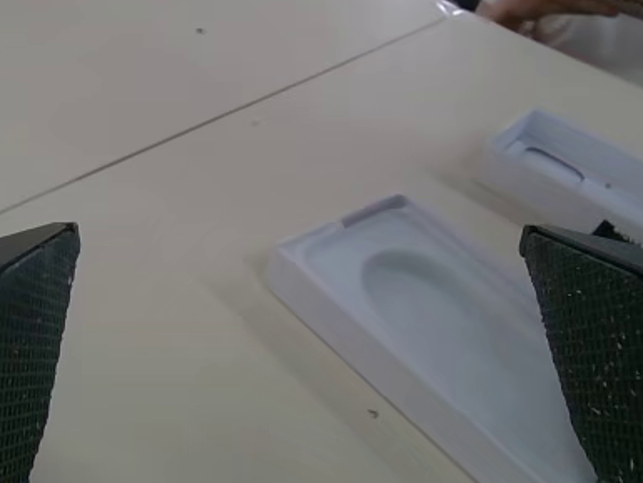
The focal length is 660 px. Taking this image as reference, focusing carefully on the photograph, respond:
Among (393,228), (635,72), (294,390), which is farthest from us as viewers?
(635,72)

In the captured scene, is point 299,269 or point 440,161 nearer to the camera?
point 299,269

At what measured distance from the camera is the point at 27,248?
0.081 metres

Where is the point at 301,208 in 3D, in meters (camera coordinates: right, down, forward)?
(-0.010, -0.017, 0.325)

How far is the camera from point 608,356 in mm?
86

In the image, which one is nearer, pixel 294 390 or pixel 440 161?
pixel 294 390

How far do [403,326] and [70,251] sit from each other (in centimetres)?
18.8

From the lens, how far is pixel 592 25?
87.2cm

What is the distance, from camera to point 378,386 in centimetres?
25.1

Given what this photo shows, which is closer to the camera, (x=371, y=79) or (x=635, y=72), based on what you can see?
(x=371, y=79)

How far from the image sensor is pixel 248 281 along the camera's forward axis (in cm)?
27.5

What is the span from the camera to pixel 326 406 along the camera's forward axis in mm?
239

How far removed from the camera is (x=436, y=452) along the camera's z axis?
0.786ft

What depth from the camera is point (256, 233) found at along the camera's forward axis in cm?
30.1

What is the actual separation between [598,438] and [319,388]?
0.532ft

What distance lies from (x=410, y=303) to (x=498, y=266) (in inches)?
2.86

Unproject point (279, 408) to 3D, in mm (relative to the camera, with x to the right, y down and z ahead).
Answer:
(-15, 57, 232)

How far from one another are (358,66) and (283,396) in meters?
0.331

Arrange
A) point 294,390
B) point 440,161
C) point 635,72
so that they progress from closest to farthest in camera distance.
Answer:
point 294,390
point 440,161
point 635,72

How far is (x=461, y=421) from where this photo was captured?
0.241 metres

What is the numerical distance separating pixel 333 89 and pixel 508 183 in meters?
0.133

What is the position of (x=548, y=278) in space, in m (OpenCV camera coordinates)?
(0.033, 0.005, 0.102)
